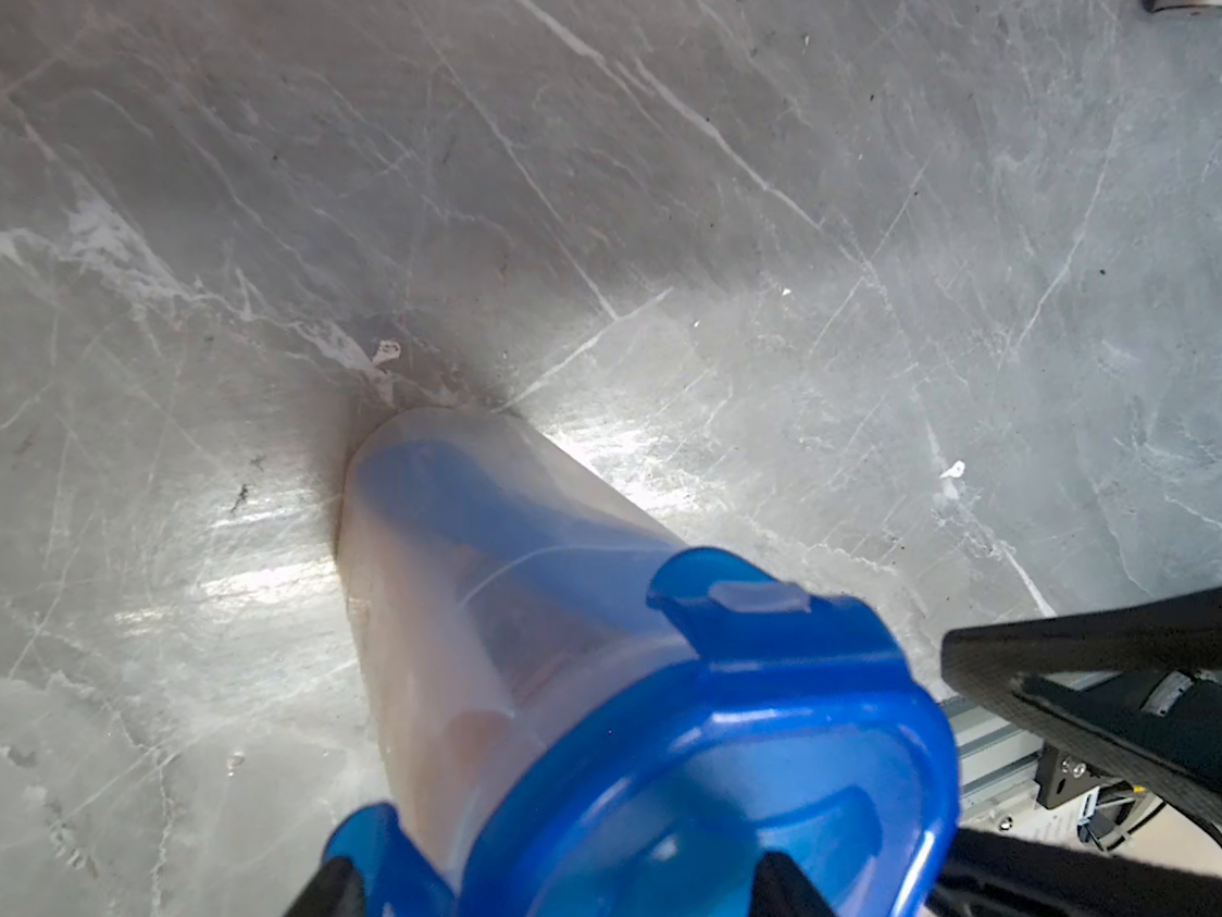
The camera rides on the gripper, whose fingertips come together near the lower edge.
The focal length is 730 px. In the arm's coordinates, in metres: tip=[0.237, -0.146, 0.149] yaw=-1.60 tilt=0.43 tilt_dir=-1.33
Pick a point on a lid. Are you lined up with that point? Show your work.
Lid: pixel (727, 744)
Where the gripper would land: (561, 894)
Offset right in the image ≈ 0.016 m
Offset up in the image ≈ 0.024 m
Image right, in the arm's axes = (cos(yaw), sin(yaw)) = (cos(-1.60), sin(-1.60)) = (-0.029, -1.000)
Image up, in the arm's axes = (-sin(yaw), cos(yaw)) = (1.000, -0.029)
Move = offset right × image right + offset up × image up = 0.016 × (-0.029, -1.000) + 0.024 × (1.000, -0.029) = (0.024, -0.017) m
Goal = tip + move = (0.237, -0.146) + (0.024, -0.017) = (0.261, -0.163) m
Distance to move = √(0.024² + (-0.017)²) = 0.029 m
Lined up (within 0.02 m)? 0.029 ≥ 0.02, so no
